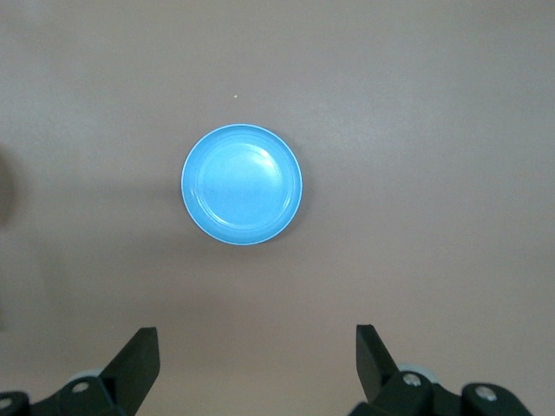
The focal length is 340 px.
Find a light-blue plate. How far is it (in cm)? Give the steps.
Position in the image: (241, 179)
Endpoints: (198, 141), (284, 227)
Apparent span = sqrt((284 - 198)**2 + (227 - 141)**2) = 122 px
Physical span ~ 19.6 cm
Distance = focal length * physical span / apparent span = 340 * 19.6 / 122 = 54.6 cm
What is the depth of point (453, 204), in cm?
55.9
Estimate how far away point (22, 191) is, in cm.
58.1
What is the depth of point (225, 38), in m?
0.531
